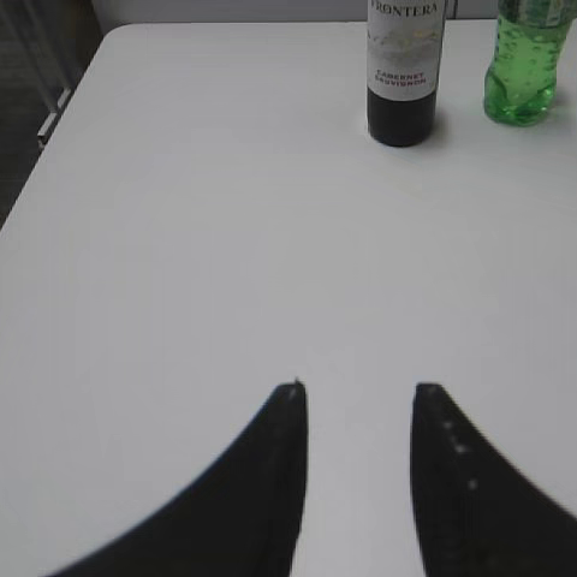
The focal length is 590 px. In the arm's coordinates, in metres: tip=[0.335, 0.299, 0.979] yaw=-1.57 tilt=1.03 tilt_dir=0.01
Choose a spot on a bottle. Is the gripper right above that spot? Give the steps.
Bottle: pixel (405, 29)
Going straight down, the gripper lands: below the picture
Gap right in the picture ≈ 0.038 m
Gap up in the picture ≈ 0.397 m
Picture right, in the arm's axes = (cos(yaw), sin(yaw)) = (cos(-1.57), sin(-1.57)) = (0.001, -1.000)
Picture up, in the arm's axes = (-sin(yaw), cos(yaw)) = (1.000, 0.001)
Move = gap right × picture right + gap up × picture up = 0.038 × (0.001, -1.000) + 0.397 × (1.000, 0.001) = (0.397, -0.038) m
New position = tip + move = (0.335, 0.299) + (0.397, -0.038) = (0.732, 0.261) m
Length of the move = √(0.397² + (-0.038)²) = 0.399 m
Lined up (within 0.02 m)? 0.399 ≥ 0.02, so no
